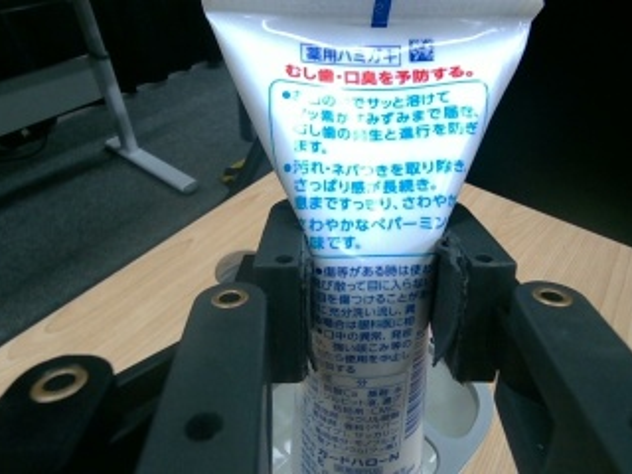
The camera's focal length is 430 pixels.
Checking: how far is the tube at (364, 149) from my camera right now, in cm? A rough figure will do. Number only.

9

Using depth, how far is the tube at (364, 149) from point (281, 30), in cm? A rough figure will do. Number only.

3

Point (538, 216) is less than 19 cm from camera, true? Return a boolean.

False

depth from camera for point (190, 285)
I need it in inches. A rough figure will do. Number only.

15

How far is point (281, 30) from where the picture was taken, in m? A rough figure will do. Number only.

0.08

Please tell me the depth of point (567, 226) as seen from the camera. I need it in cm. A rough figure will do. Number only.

43

